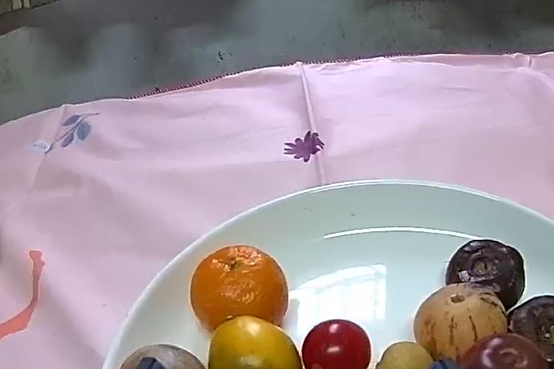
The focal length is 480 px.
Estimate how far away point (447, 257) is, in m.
0.250
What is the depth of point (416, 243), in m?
0.258
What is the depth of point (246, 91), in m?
0.429
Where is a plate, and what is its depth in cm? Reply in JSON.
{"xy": [361, 251], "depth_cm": 25.9}
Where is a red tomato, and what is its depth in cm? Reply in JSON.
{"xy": [335, 349], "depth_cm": 19.2}
